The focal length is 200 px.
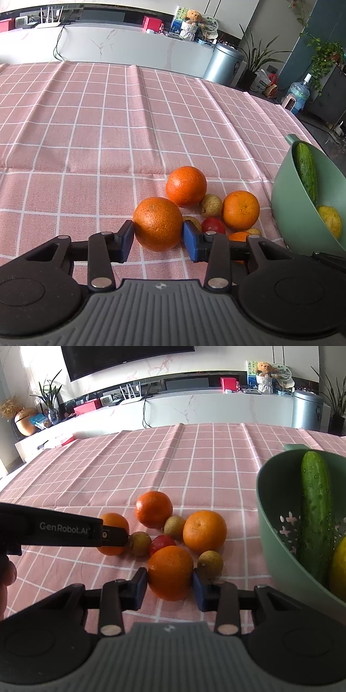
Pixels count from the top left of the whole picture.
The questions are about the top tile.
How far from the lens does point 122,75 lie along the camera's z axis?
378mm

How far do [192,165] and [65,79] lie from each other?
29.9cm

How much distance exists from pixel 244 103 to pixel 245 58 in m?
1.72

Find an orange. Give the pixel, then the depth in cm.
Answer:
(158, 223), 13.9 cm

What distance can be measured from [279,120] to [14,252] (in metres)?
0.65

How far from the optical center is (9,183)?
0.16 meters

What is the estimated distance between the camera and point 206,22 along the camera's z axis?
1.40m

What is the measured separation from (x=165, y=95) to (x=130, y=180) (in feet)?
0.74

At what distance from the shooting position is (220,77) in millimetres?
1460

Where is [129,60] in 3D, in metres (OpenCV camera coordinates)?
(-0.337, -0.908, 1.396)

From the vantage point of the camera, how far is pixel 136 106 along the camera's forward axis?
12.23 inches

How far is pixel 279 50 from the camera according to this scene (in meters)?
1.78

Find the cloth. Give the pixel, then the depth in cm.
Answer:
[80,133], 23.6 cm

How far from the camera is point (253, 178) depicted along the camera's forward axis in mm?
289

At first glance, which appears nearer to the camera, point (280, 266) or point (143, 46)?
point (280, 266)

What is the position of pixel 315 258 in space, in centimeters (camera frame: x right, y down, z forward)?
(13.7, 7.8, 13.9)

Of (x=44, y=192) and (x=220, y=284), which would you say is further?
(x=44, y=192)

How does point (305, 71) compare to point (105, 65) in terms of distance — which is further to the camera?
point (305, 71)

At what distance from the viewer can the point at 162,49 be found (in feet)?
4.54
